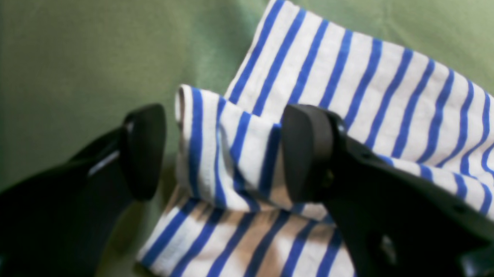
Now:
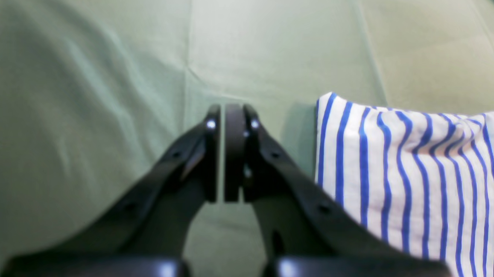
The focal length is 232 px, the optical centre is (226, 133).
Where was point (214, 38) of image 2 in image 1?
out of view
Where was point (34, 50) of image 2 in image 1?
out of view
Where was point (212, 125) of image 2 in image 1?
moved
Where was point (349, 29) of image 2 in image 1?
out of view
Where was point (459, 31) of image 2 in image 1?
out of view
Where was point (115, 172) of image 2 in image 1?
hidden
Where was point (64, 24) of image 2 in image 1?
out of view
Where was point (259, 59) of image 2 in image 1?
[491, 40]
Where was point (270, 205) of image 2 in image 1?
on the gripper
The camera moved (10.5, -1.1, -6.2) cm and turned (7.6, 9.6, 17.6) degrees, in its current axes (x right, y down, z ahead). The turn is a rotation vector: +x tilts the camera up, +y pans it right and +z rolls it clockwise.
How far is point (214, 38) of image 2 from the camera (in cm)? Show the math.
Match in image 1: out of view, so can't triangulate
Depth by eye ≈ 28.5 cm
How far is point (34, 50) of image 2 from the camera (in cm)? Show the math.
Match in image 1: out of view, so can't triangulate
Depth by eye ≈ 25.7 cm
